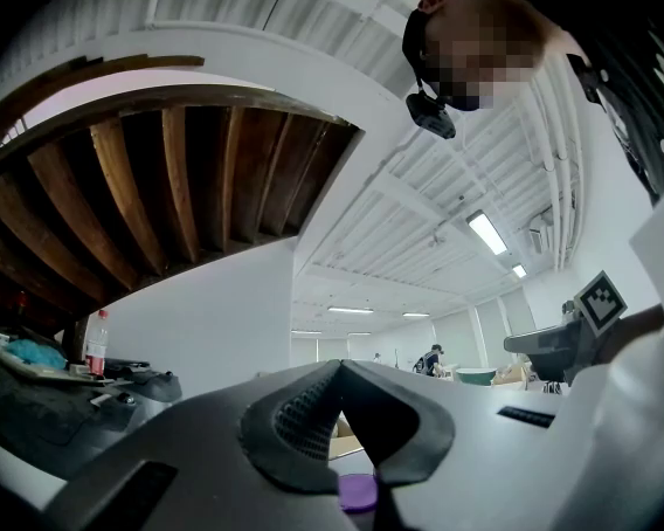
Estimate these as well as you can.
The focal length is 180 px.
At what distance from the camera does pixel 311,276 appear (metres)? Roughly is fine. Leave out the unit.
2.76
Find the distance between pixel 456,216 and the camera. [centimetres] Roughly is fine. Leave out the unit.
159
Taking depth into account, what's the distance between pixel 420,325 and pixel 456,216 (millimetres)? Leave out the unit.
4657
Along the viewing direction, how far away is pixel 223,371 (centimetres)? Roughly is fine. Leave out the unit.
109
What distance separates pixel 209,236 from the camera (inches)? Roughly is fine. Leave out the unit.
48
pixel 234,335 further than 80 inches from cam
nope
